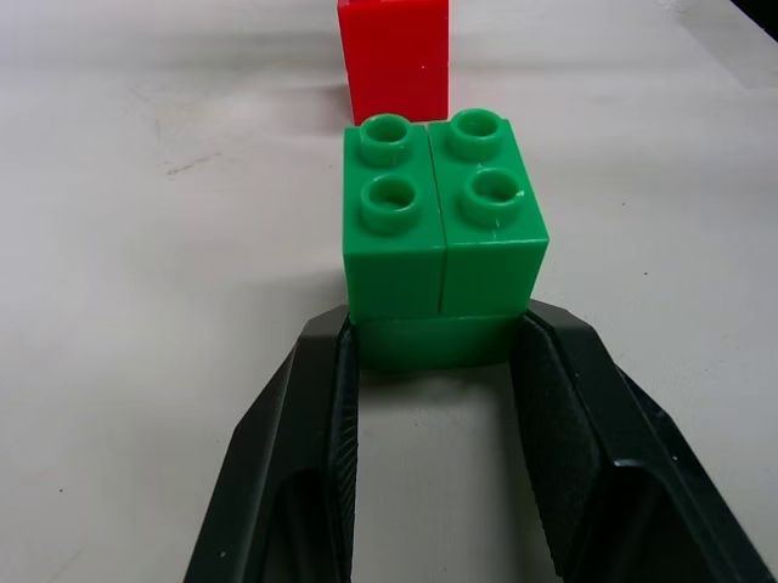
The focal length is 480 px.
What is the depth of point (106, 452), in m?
0.093
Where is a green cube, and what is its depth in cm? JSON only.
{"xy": [393, 227], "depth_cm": 7.9}
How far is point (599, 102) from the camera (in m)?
0.159
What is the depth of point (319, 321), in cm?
9.6
